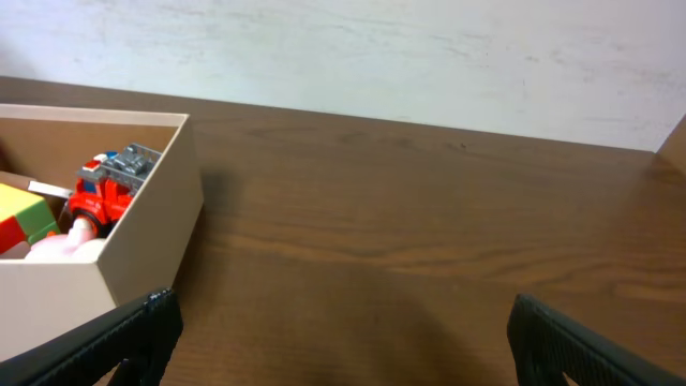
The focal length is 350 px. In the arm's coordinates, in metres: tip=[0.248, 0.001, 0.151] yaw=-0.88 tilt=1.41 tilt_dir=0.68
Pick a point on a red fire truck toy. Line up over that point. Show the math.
Red fire truck toy: at (113, 176)
Spot straight below the gripper: below the picture
Gap right in the picture: about -0.182 m
Gap up in the picture: about 0.179 m
Picture right, in the arm's axes = (cos(yaw), sin(yaw)) = (cos(-0.88), sin(-0.88)) = (0.637, -0.771)
Picture up, in the arm's axes = (-sin(yaw), cos(yaw)) = (0.771, 0.637)
Move = gap right * picture right + gap up * picture up = -0.182 * (0.637, -0.771) + 0.179 * (0.771, 0.637) = (0.022, 0.254) m
New position = tip + move = (0.248, 0.001) + (0.022, 0.254) = (0.270, 0.255) m
Distance to move = sqrt(0.022^2 + 0.254^2) = 0.255 m
Lined up before the move (within 0.02 m)? 0.255 >= 0.02, so no
